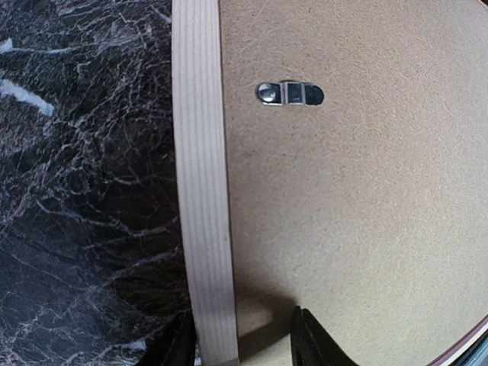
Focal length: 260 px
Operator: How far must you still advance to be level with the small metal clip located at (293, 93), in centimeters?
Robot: 3.1
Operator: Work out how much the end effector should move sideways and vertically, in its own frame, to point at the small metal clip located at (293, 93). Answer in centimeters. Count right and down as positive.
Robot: (1.8, -8.1)
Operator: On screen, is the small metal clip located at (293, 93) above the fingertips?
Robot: yes
